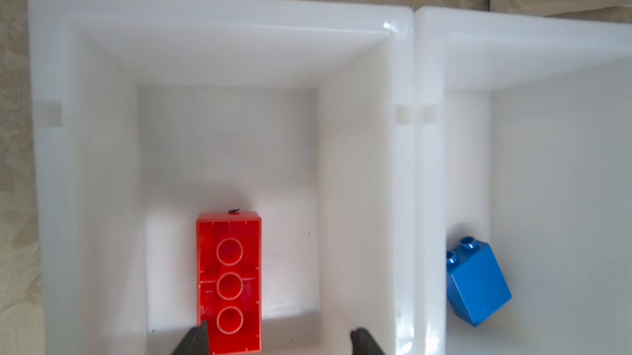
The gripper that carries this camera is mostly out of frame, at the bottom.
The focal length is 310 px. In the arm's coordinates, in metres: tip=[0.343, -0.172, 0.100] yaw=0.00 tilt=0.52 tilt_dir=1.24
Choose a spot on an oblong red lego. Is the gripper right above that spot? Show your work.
Oblong red lego: at (228, 285)
Spot straight below the gripper: (255, 284)
Error right in the picture ~ -0.013 m
Error up in the picture ~ 0.000 m
Picture right, in the arm's axes = (cos(yaw), sin(yaw)) = (cos(0.00), sin(0.00)) = (1.000, 0.000)
Picture up, in the arm's axes = (-sin(yaw), cos(yaw)) = (0.000, 1.000)
Move = error right * picture right + error up * picture up = -0.013 * (1.000, 0.000) + 0.000 * (0.000, 1.000) = (-0.013, 0.000) m
Target = tip + move = (0.343, -0.172) + (-0.013, 0.000) = (0.330, -0.172) m
Length of the move = sqrt((-0.013)**2 + 0.000**2) = 0.013 m
Lined up (within 0.02 m)? 0.013 < 0.02, so yes
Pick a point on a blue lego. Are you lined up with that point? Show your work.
Blue lego: at (476, 285)
Spot straight below the gripper: (255, 284)
Error right in the picture ~ 0.136 m
Error up in the picture ~ -0.011 m
Picture right, in the arm's axes = (cos(yaw), sin(yaw)) = (cos(0.00), sin(0.00)) = (1.000, 0.000)
Picture up, in the arm's axes = (-sin(yaw), cos(yaw)) = (0.000, 1.000)
Move = error right * picture right + error up * picture up = 0.136 * (1.000, 0.000) + (-0.011) * (0.000, 1.000) = (0.136, -0.011) m
Target = tip + move = (0.343, -0.172) + (0.136, -0.011) = (0.479, -0.183) m
Length of the move = sqrt(0.136**2 + (-0.011)**2) = 0.136 m
Lined up (within 0.02 m)? 0.136 >= 0.02, so no
